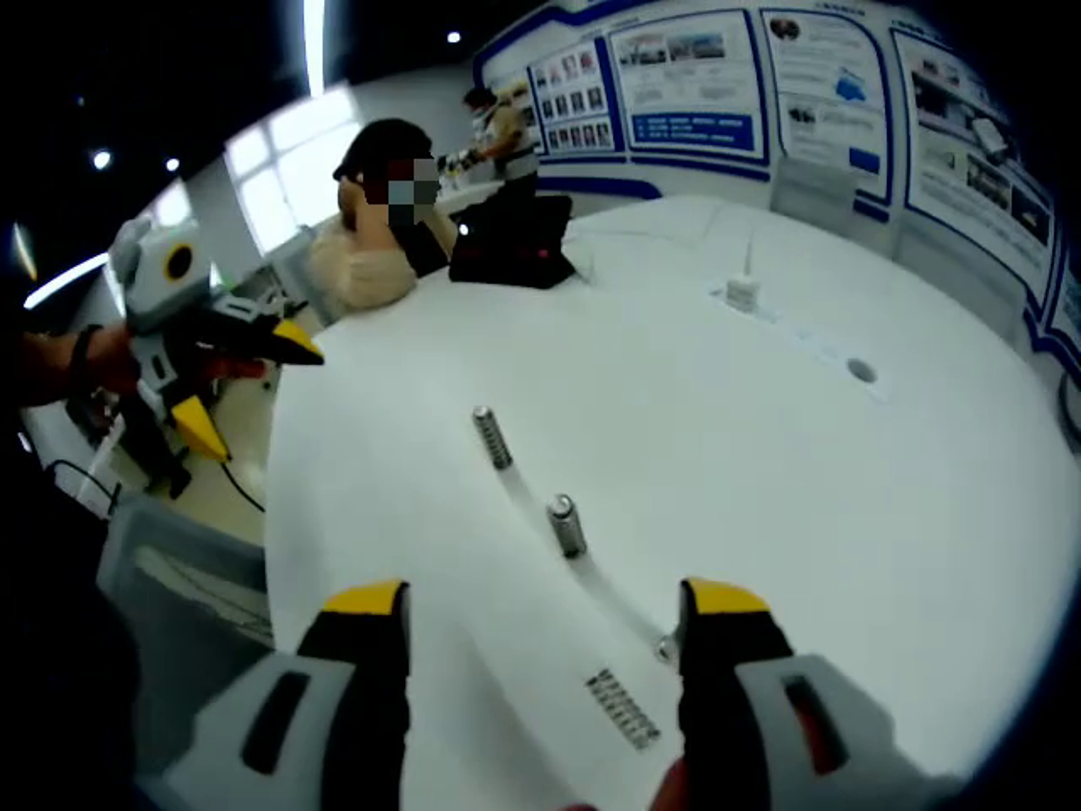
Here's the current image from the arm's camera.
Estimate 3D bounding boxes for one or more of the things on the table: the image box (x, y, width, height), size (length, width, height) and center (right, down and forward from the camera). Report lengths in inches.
1. silver metal cylinder: [546, 493, 42, 66]; [0.6, 0.4, 2.3]; [0.6, 2.8, 7.4] in
2. silver metal cylinder: [473, 406, 40, 64]; [0.6, 0.3, 2.2]; [-1.3, 1.0, 9.9] in

